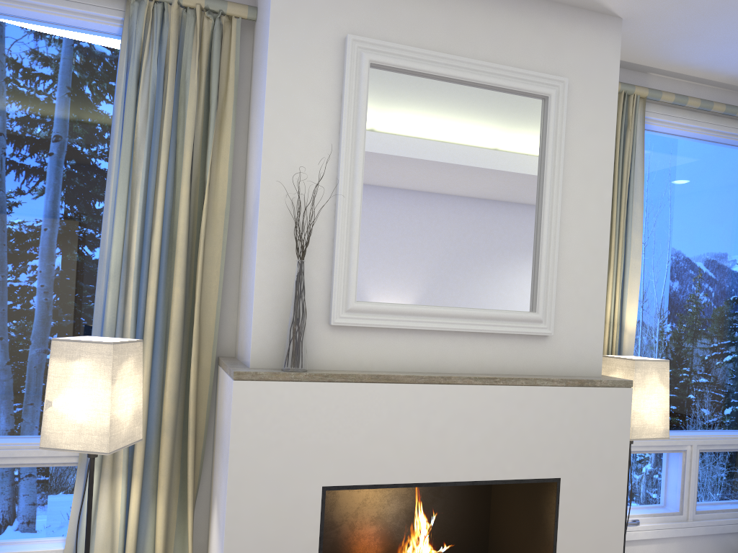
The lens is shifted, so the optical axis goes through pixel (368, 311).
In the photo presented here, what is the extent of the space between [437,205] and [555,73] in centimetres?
70

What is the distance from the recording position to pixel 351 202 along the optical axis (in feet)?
6.80

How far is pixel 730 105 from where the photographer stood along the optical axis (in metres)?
3.00

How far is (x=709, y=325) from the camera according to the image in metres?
3.20

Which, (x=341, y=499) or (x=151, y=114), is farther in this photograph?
(x=341, y=499)

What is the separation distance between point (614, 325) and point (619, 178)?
2.14 ft

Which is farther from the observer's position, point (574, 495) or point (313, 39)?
point (574, 495)

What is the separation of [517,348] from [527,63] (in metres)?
1.03

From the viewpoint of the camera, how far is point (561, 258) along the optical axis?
2363 mm

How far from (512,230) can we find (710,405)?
67.1 inches

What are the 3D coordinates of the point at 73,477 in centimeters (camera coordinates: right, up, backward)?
(-103, -58, -222)

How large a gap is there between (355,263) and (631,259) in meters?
1.44

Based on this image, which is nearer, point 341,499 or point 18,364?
point 18,364

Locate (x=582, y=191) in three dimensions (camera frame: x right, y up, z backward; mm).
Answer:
(799, 445, -2388)

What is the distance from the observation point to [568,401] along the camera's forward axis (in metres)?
2.27

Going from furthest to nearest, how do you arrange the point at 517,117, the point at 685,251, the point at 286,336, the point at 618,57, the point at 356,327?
the point at 685,251 > the point at 618,57 > the point at 517,117 > the point at 356,327 > the point at 286,336

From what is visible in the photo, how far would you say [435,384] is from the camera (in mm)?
2106

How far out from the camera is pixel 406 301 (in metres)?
2.16

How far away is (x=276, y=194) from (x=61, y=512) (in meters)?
1.33

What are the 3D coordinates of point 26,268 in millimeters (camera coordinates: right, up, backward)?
(-1187, 147, -2211)

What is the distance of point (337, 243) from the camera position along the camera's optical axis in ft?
6.74

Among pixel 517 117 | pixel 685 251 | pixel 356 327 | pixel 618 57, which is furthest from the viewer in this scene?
pixel 685 251

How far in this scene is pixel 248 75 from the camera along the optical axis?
2.36 meters
